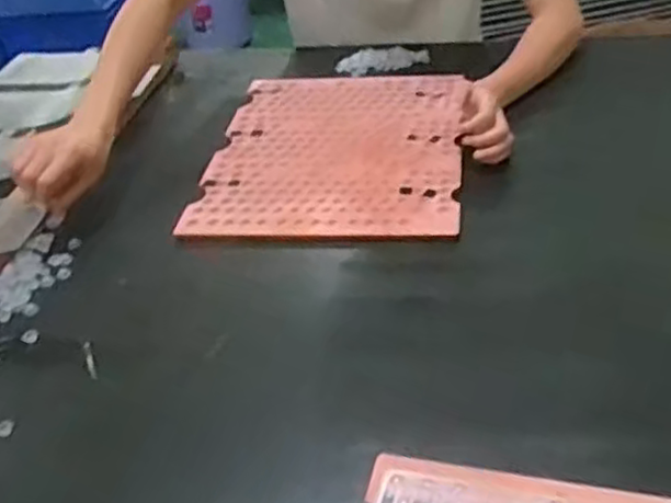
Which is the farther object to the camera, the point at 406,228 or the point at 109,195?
the point at 109,195

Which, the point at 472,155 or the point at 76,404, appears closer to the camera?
the point at 76,404

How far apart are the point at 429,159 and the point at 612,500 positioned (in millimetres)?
481

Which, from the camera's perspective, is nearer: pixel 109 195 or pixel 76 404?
pixel 76 404

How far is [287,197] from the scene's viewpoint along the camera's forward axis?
884 millimetres

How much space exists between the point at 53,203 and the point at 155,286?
0.17m

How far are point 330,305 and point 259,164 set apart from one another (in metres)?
0.29

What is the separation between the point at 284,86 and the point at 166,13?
0.20 metres

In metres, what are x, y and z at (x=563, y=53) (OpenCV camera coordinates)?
(0.322, -0.281, 1.052)

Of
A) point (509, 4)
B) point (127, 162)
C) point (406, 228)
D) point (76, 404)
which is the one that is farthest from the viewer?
point (509, 4)

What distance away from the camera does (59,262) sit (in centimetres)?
85.7

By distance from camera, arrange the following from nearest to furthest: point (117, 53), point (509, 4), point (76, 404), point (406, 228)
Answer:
point (76, 404)
point (406, 228)
point (117, 53)
point (509, 4)

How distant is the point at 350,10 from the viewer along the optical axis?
116.1cm

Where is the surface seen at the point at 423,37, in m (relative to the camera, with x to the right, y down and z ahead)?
(0.140, -0.338, 1.185)

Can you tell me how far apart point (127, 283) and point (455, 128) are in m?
0.44

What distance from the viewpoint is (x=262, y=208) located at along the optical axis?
873 millimetres

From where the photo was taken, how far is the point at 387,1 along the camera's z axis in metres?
1.15

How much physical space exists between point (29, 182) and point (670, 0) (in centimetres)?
201.4

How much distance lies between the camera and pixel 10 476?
64.6cm

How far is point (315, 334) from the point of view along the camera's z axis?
2.313 ft

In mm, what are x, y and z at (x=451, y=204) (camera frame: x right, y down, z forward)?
(129, -52, 835)

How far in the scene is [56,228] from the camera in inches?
35.16

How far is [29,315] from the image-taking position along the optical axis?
31.47 inches
